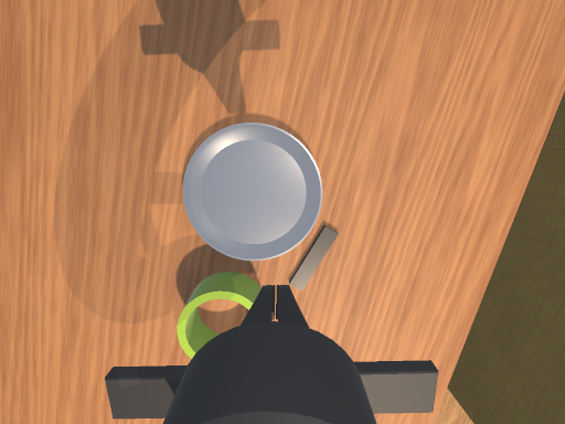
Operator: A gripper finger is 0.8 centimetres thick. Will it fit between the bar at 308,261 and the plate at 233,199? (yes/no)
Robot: Yes
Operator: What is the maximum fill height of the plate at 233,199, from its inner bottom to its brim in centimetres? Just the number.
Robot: 0.9
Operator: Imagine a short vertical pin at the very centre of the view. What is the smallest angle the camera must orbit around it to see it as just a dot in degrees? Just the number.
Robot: 12
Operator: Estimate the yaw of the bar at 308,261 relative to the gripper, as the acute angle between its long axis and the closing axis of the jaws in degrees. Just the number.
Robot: 59
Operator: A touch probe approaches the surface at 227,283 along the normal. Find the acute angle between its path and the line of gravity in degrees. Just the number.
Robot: 90
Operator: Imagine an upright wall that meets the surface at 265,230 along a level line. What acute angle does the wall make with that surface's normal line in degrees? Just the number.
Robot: 0
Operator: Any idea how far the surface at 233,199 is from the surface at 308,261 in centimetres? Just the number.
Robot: 11.2
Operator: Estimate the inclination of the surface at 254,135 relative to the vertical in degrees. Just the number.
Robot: 61
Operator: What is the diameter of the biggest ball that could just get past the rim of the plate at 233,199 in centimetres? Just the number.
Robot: 14.7
